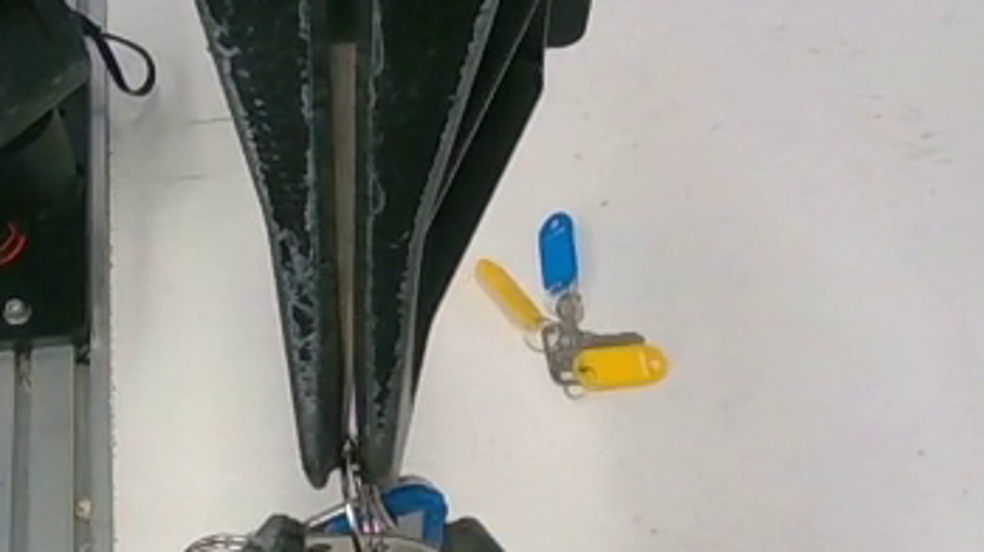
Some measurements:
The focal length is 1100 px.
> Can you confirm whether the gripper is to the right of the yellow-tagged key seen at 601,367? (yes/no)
no
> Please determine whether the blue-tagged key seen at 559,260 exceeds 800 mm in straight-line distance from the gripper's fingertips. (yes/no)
no
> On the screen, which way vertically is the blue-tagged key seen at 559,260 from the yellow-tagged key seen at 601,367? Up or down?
up
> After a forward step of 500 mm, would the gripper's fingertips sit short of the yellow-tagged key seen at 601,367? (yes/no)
no
